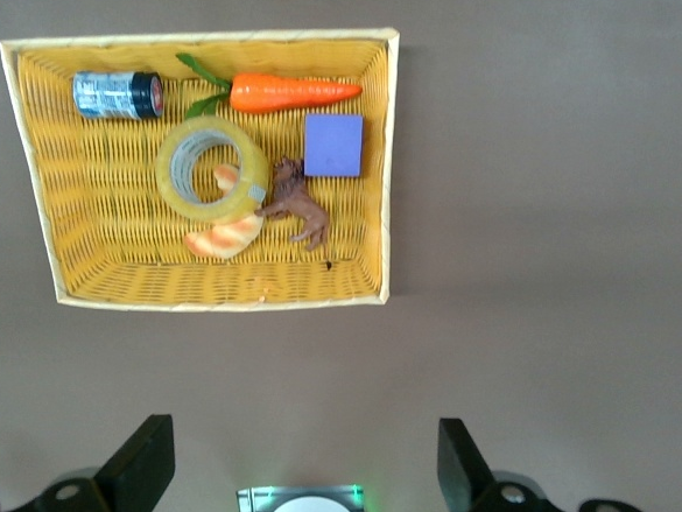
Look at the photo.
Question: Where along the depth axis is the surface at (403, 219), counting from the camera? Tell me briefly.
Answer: About 56.7 centimeters from the camera.

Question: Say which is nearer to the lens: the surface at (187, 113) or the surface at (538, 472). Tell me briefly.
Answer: Closer: the surface at (187, 113)

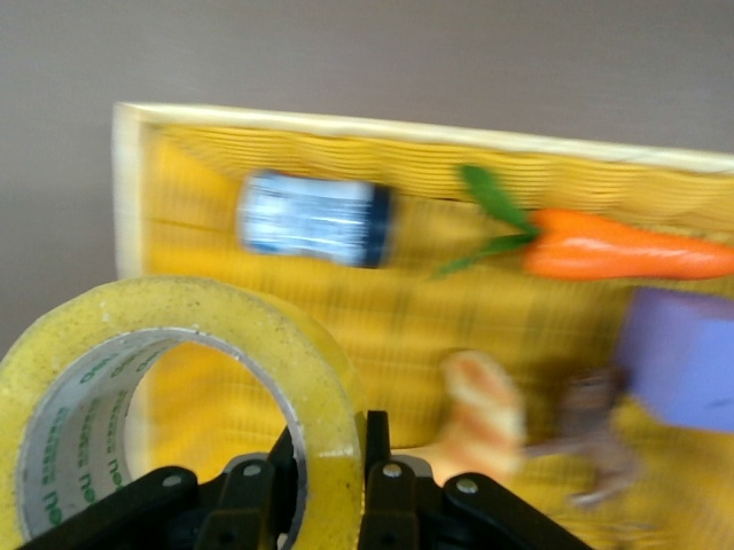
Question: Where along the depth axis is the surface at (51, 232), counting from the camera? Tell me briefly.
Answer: About 29.5 centimeters from the camera.

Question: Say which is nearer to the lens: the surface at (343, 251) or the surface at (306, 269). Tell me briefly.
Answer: Closer: the surface at (343, 251)

